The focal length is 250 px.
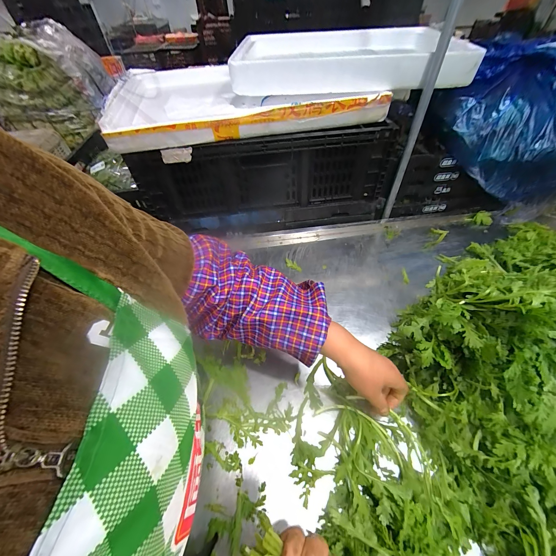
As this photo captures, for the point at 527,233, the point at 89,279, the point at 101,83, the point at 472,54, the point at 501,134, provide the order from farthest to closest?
1. the point at 101,83
2. the point at 527,233
3. the point at 501,134
4. the point at 472,54
5. the point at 89,279

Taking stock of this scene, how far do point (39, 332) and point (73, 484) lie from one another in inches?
3.55

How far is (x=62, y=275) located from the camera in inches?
6.76

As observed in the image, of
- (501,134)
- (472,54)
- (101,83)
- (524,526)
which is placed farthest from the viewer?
(101,83)

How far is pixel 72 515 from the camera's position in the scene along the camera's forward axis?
13.5cm

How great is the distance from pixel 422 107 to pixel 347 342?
526 mm

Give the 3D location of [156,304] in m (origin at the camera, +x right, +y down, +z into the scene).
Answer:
(-0.123, 0.027, 0.252)

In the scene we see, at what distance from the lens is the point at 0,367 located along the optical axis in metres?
0.121

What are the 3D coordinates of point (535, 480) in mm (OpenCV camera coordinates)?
(314, 247, 304)

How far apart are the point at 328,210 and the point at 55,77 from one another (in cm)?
205.6

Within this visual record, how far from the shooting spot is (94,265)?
19.6 cm

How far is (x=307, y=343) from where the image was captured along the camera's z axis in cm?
32.6

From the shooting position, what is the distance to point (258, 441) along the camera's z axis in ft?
1.293

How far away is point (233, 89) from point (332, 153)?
29.6cm

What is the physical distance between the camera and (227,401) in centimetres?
42.8

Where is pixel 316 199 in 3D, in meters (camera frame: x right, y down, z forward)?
(0.101, -0.208, 0.663)

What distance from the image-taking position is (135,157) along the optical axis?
53.7cm

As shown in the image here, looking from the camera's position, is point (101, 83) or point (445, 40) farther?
point (101, 83)

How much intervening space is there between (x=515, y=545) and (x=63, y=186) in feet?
1.968

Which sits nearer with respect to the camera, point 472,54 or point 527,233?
point 472,54

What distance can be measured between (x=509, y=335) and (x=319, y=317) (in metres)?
0.253

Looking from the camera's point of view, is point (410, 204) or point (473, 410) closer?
point (473, 410)

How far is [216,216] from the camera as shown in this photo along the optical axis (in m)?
0.667
